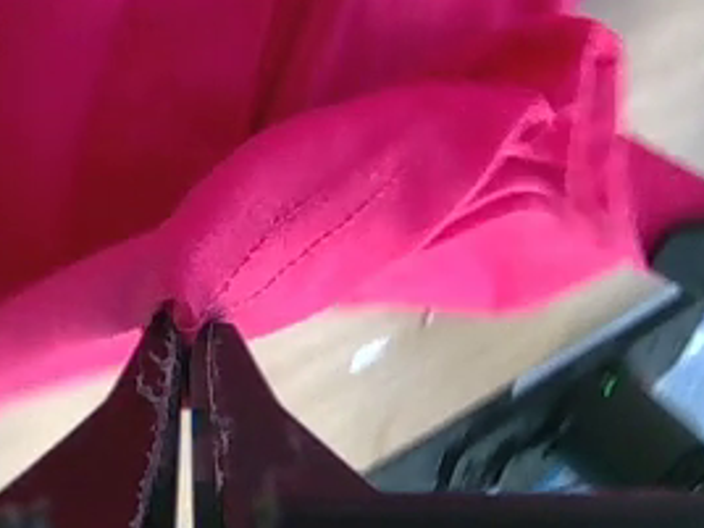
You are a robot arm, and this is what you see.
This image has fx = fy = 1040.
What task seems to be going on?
The gripper seems to be handling a piece of pink fabric, perhaps to fold or move it.

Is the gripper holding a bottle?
No, it isn't.

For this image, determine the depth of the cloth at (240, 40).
Around 22.5 cm

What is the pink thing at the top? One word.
Fabric

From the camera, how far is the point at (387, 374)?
Around 41.2 cm

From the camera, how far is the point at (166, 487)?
Around 8.4 cm

